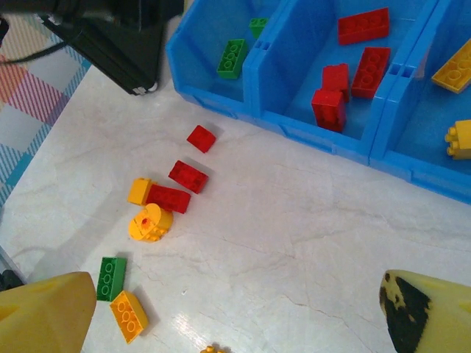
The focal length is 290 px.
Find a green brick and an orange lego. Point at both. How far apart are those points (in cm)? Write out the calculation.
Green brick: at (113, 266), depth ~ 43.8 cm
Orange lego: at (126, 308), depth ~ 40.4 cm
Gap across the image ~ 5.8 cm
Depth gap = 43.8 - 40.4 = 3.4 cm
Total distance = sqrt(gap across the image**2 + depth gap**2) = sqrt(5.8**2 + 3.4**2) = 6.7 cm
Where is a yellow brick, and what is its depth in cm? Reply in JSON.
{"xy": [453, 75], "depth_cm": 32.8}
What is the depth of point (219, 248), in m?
0.399
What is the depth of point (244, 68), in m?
0.341
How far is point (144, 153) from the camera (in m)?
0.518
